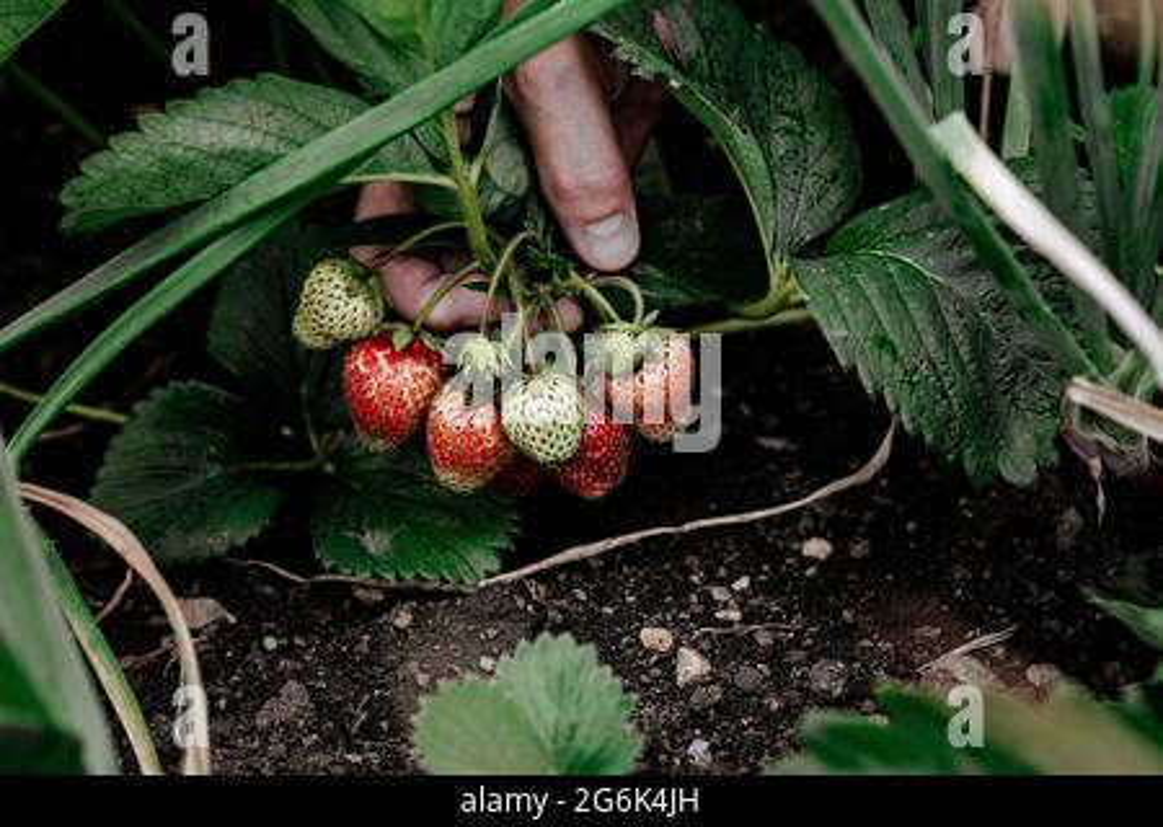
Q1. Report the point-to-point distance between the ripe red strawberry @ (391, 388) and the green leaf @ (218, 148).
A1. Somewhere around 0.081 m.

Q2. how far is the strawberry cluster @ (497, 394) from the green grass blade @ (148, 319) in real life
A2. I'd say 0.109 m.

Q3. Distance of the green leaf @ (218, 148) from the lens?
A3. 0.668 m, roughly.

